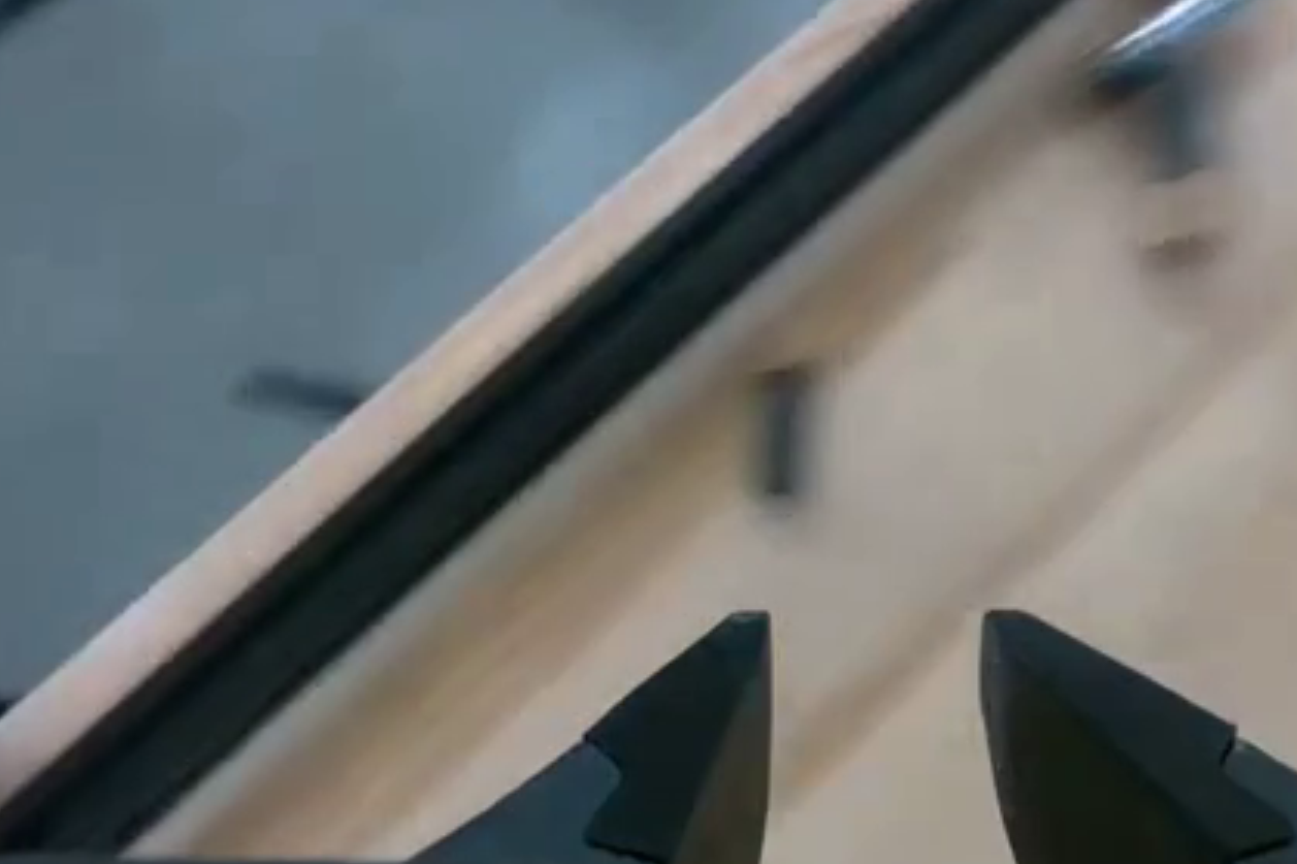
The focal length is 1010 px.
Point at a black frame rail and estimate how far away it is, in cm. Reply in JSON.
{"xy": [577, 385], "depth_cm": 23.7}
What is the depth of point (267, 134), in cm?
127.2
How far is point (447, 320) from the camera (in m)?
1.20
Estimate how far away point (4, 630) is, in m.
1.16
